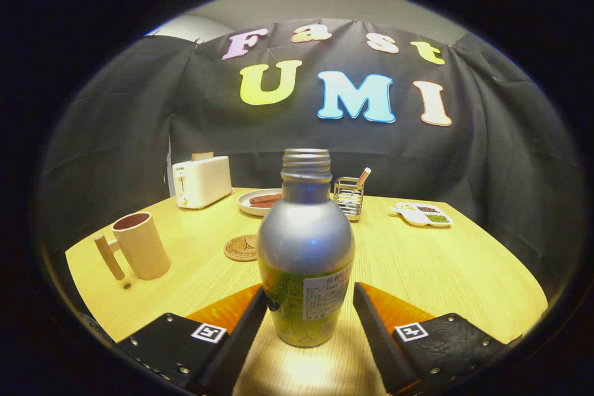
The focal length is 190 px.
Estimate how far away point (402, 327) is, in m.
0.068
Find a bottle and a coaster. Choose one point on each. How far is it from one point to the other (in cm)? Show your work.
Bottle: at (304, 249), depth ≈ 9.1 cm
Coaster: at (241, 246), depth ≈ 31.9 cm
Difference in the image plane ≈ 13.3 cm
Depth difference = 31.9 − 9.1 = 22.8 cm
Distance = √(difference in the image plane² + depth difference²) = √(13.3² + 22.8²) = 26.4 cm
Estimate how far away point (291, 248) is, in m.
0.091
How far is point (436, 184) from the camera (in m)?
0.658
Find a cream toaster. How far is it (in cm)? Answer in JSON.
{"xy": [203, 184], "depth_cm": 52.0}
